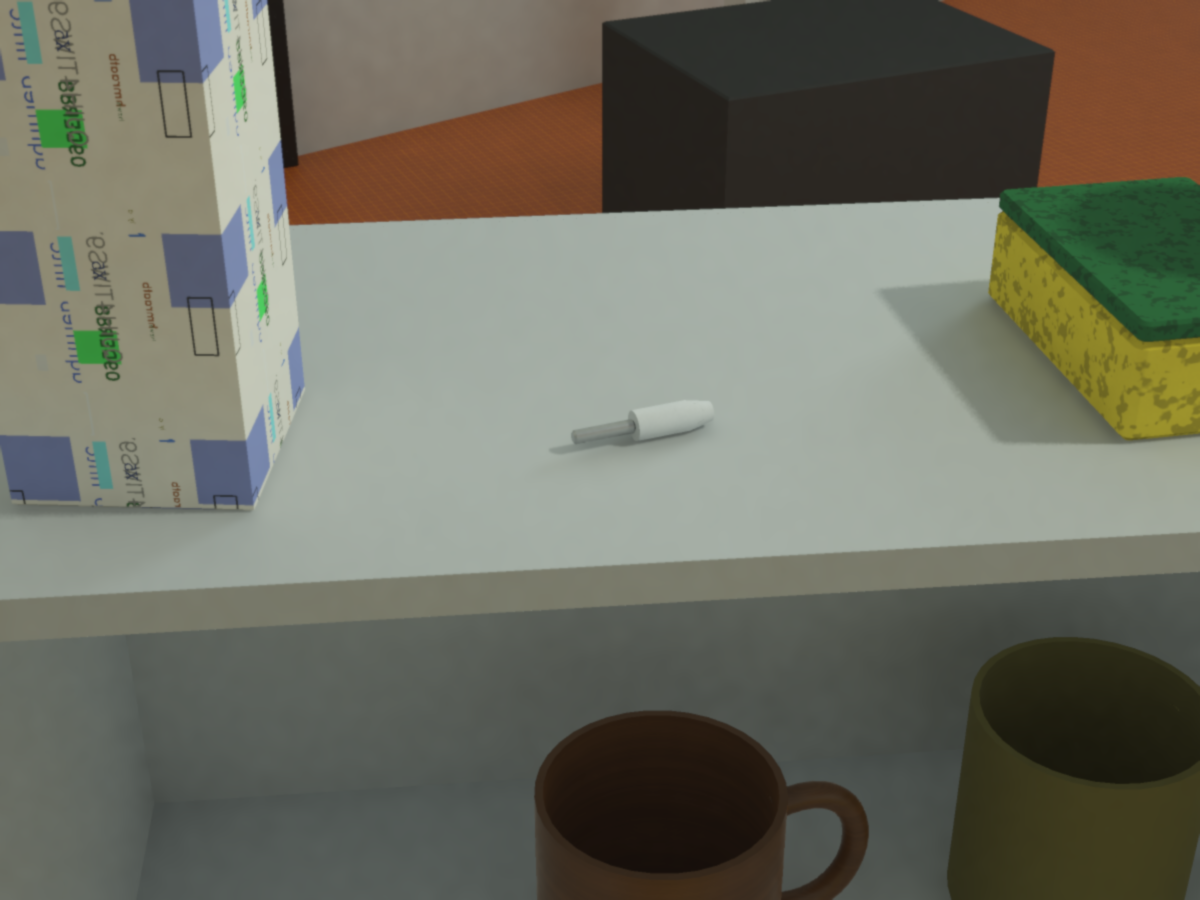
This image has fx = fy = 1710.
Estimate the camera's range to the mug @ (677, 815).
0.658 m
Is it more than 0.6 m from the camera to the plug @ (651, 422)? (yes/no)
no
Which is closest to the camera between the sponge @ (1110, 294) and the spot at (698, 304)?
the sponge @ (1110, 294)
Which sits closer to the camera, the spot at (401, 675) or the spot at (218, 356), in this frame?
the spot at (218, 356)
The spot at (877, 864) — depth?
0.692 m
